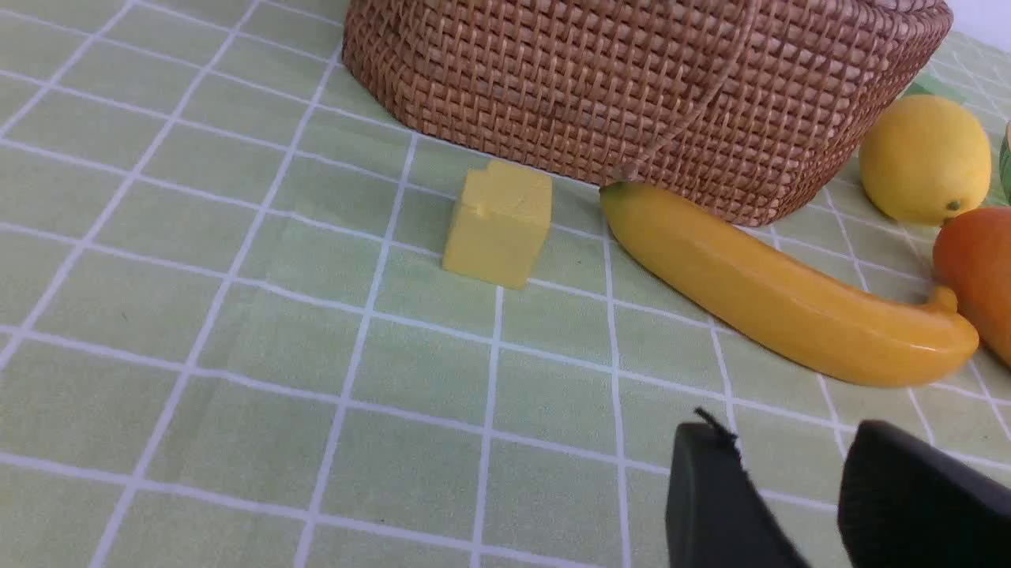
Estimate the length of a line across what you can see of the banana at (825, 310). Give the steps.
Real span ~ 15.5 cm
Edge pixels: (615, 238), (968, 359)
Span in the image = sqrt((968 - 615)**2 + (359 - 238)**2) = 373 px
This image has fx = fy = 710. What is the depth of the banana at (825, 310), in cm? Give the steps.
Depth = focal length * real span / span in the image = 710 * 15.5 / 373 = 29.5 cm
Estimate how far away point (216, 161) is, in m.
0.280
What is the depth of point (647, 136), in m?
0.326
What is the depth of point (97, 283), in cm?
22.2
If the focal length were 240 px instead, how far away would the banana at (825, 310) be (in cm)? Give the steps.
Depth = focal length * real span / span in the image = 240 * 15.5 / 373 = 10.0 cm
